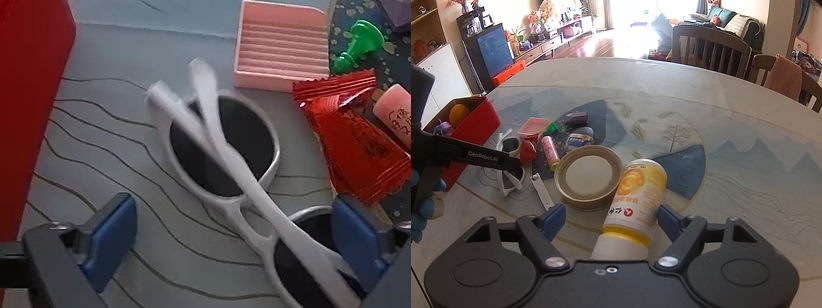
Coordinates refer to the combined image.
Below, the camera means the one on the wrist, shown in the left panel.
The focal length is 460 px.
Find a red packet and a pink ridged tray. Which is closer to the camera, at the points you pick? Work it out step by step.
Red packet: at (362, 144), depth ≈ 16.5 cm
Pink ridged tray: at (283, 46), depth ≈ 20.1 cm
Compare the depths: 16.5 < 20.1
Closer: red packet
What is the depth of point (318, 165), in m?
0.178
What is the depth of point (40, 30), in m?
0.168
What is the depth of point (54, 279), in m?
0.074
